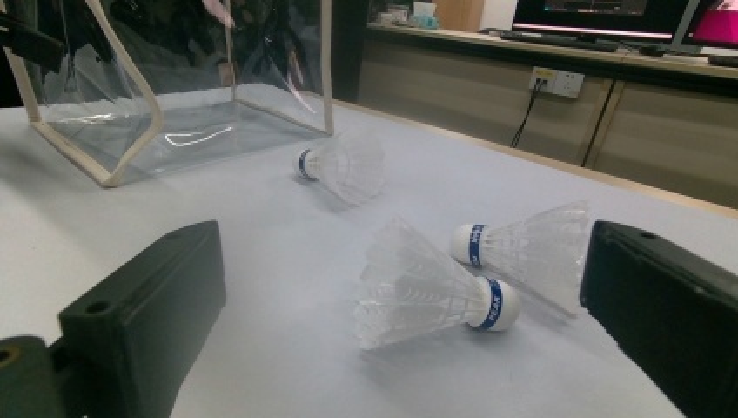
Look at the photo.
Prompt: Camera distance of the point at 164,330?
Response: About 6.0cm from the camera.

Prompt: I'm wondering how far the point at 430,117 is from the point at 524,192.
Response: Around 128.5cm.

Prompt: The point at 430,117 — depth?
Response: 158.3cm from the camera.

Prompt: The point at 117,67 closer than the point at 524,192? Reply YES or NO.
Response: YES

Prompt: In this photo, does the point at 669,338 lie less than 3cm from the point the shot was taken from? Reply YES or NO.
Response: NO

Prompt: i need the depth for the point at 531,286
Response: Estimated at 21.3cm.

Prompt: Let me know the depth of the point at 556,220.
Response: 20.1cm from the camera.

